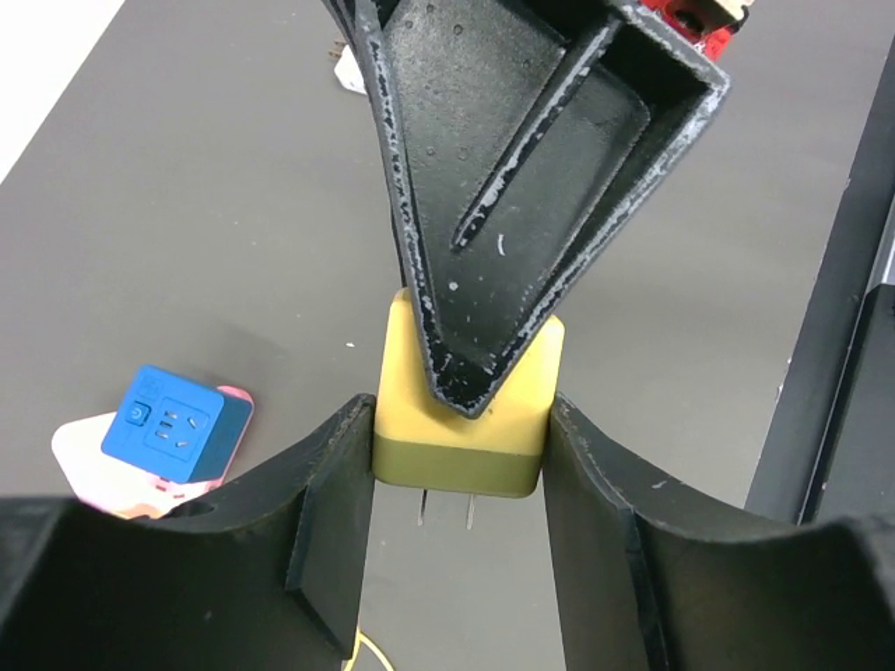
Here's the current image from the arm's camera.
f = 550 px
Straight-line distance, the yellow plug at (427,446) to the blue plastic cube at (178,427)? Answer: About 0.264 m apart.
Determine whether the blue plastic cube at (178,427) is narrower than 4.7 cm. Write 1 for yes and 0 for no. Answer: 0
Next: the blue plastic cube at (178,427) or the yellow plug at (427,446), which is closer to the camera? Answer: That would be the yellow plug.
